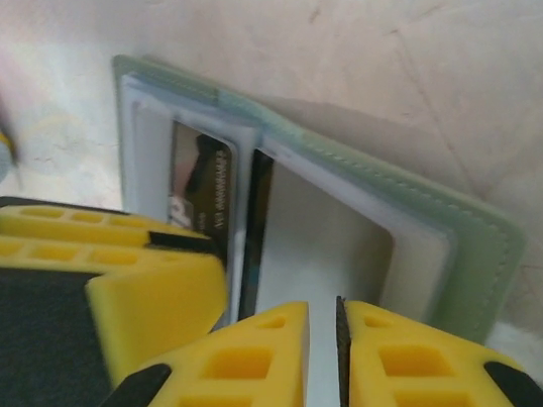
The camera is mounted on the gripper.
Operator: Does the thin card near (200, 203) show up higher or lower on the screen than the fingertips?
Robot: In the photo, the thin card near (200, 203) appears higher than the fingertips.
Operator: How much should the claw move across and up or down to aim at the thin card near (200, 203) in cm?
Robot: That's 4.1cm to the left and 0.5cm up.
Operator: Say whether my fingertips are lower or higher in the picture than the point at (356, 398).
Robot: In the picture, the fingertips appear higher than the point at (356, 398).
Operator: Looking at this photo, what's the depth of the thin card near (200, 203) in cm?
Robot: About 13.2cm.
